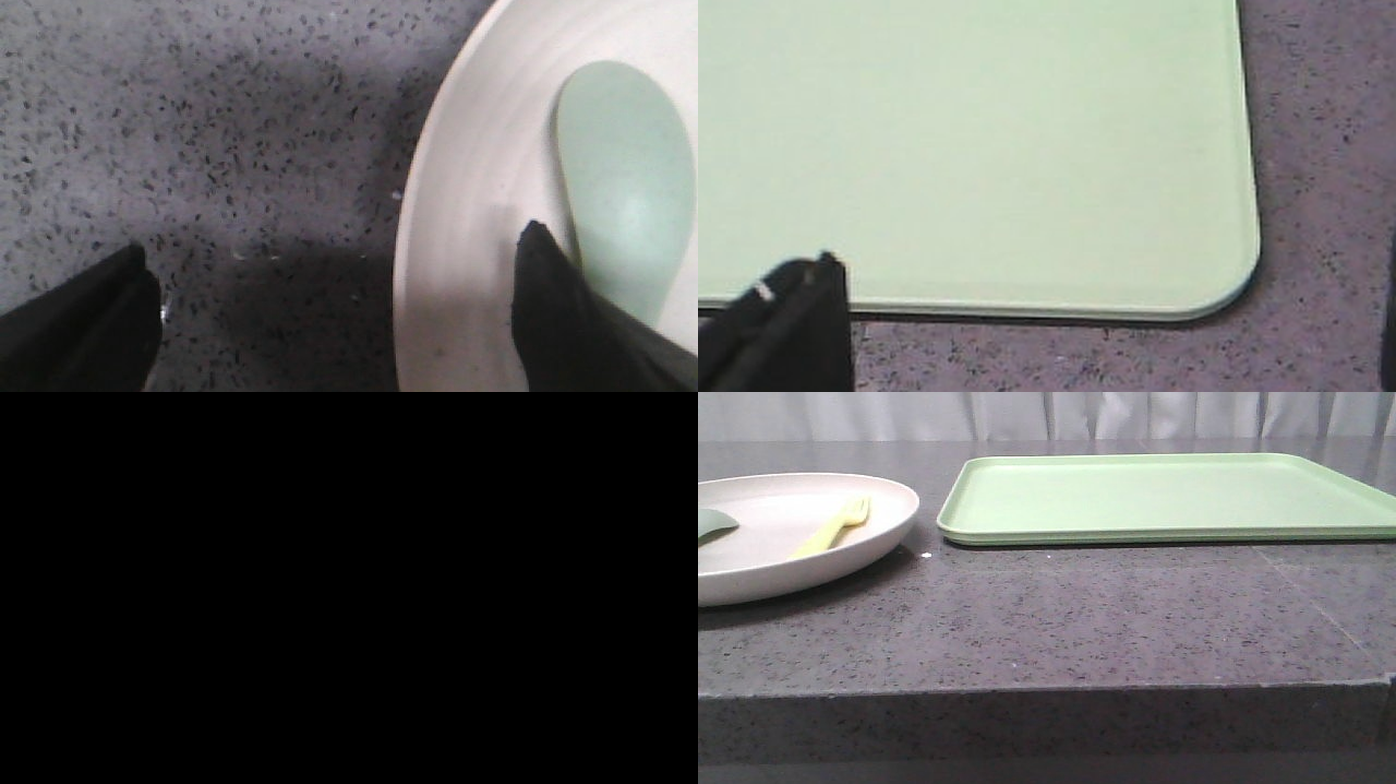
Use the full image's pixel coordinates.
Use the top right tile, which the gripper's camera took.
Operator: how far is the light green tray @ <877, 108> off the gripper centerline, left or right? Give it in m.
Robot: 0.10 m to the left.
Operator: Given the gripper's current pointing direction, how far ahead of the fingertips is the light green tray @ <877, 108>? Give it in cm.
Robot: 29 cm.
